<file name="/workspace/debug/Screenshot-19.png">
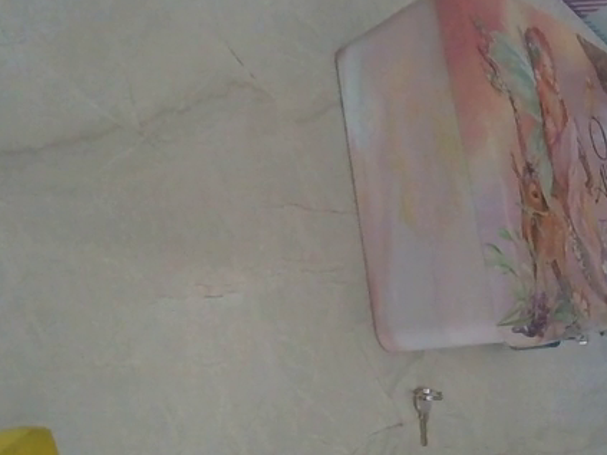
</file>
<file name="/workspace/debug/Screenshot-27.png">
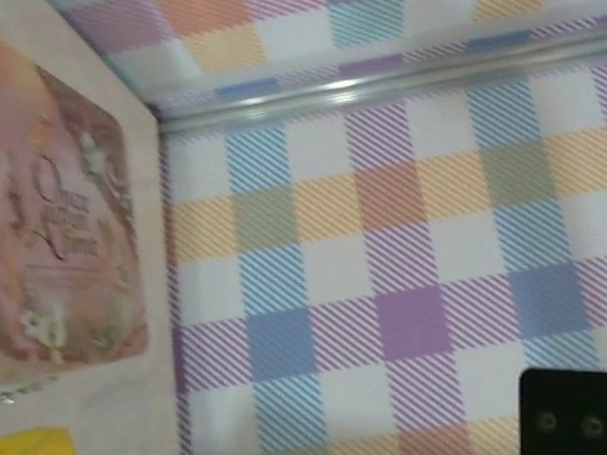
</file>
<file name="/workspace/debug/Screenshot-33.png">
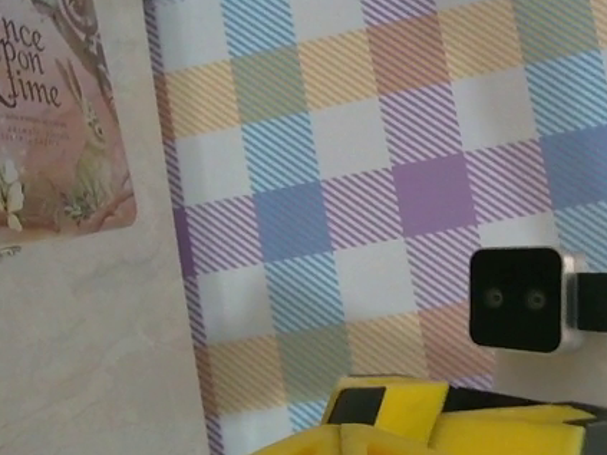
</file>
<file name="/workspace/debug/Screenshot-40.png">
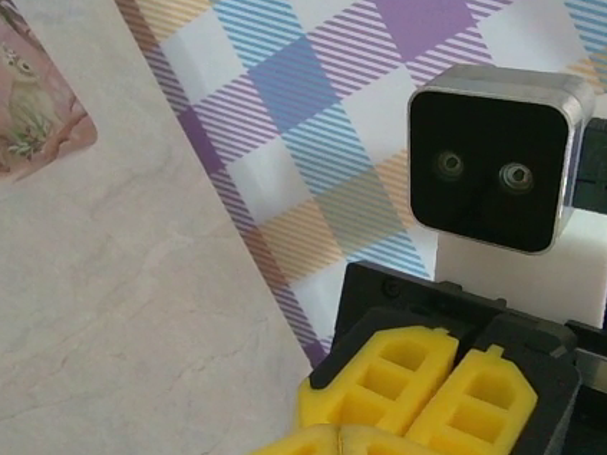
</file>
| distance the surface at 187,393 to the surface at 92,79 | 313 mm |
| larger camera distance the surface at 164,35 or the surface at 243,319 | the surface at 164,35 |
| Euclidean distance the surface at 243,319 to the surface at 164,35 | 382 mm |
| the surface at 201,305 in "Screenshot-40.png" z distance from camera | 553 mm |
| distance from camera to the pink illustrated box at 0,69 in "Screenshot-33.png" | 265 mm |
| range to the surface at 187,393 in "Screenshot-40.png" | 481 mm |
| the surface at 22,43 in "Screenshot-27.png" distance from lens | 483 mm |
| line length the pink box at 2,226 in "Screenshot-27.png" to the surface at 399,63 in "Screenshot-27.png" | 621 mm |
